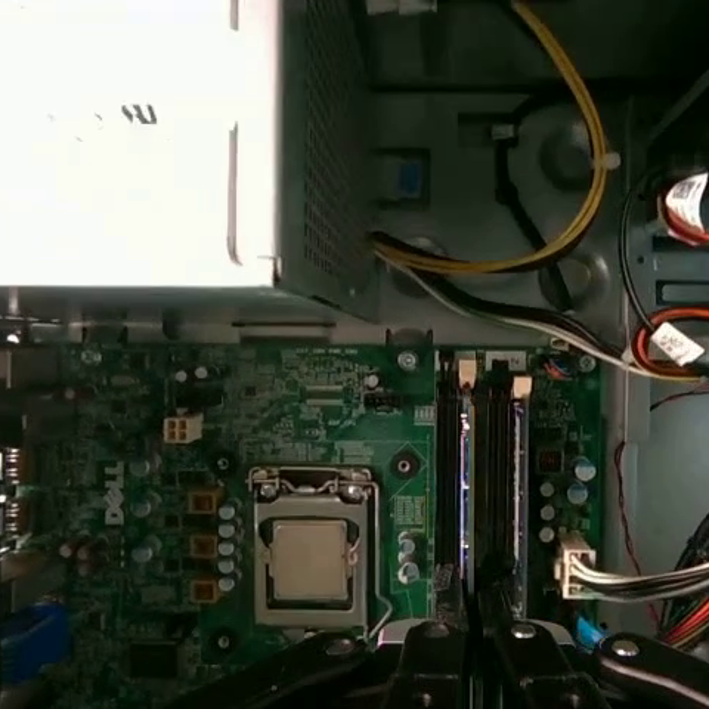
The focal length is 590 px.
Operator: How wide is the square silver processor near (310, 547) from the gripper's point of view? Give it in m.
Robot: Measured across, the square silver processor near (310, 547) comes to 0.031 m.
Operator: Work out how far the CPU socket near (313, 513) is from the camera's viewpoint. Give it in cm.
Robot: The camera is separated from the CPU socket near (313, 513) by 23.6 cm.
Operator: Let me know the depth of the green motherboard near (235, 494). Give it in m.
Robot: The distance from the camera to the green motherboard near (235, 494) is 0.240 m.
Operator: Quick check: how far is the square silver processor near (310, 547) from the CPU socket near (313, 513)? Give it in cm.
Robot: A string stretched from the square silver processor near (310, 547) to the CPU socket near (313, 513) would measure 1.4 cm.
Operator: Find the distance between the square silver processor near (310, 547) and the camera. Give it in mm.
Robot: The square silver processor near (310, 547) has a depth from the camera of 236 mm.
